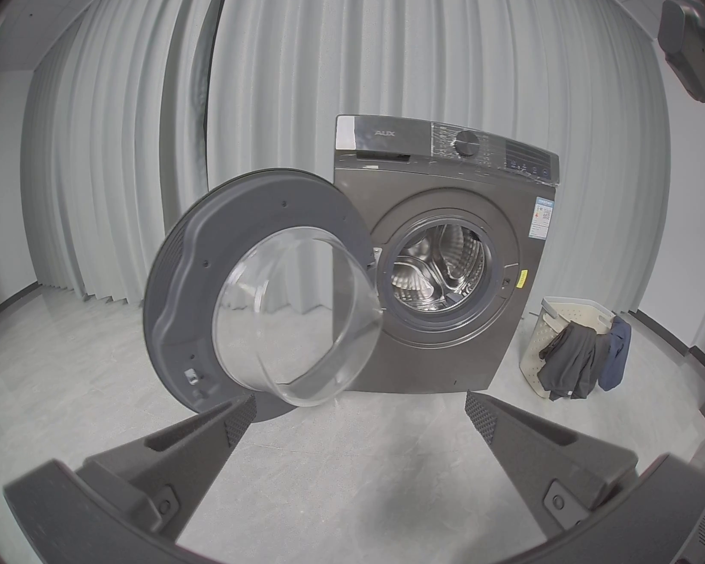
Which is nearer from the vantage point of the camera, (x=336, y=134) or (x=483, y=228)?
(x=336, y=134)

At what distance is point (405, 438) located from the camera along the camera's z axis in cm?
58.7

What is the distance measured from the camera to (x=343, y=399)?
2.383 ft

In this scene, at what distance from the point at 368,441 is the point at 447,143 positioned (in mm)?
818

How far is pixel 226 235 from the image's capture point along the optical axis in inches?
9.55

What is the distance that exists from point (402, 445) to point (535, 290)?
119.1 centimetres

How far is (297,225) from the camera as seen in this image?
1.041ft

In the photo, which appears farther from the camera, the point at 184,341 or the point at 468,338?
the point at 468,338

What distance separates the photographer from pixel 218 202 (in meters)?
0.229

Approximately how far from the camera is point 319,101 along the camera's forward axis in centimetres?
85.6

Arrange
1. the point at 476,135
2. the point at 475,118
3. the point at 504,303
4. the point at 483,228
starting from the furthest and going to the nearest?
the point at 475,118 → the point at 504,303 → the point at 483,228 → the point at 476,135

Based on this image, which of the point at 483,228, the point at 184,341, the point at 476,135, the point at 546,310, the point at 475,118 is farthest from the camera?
the point at 475,118

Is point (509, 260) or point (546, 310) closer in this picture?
point (509, 260)

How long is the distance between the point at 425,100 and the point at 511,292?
2.901ft

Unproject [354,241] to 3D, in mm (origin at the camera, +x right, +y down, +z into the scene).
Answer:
(3, -80, 434)

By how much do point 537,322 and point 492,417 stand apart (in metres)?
0.979

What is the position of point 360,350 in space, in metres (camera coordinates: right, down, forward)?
(0.015, 0.133, 0.423)

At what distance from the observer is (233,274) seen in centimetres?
26.0

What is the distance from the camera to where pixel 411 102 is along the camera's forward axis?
840mm

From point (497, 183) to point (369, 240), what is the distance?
0.342 metres

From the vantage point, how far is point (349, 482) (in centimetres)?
46.3

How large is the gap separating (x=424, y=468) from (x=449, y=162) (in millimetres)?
790

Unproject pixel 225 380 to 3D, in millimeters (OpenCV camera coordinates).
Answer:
(-185, 143, 284)
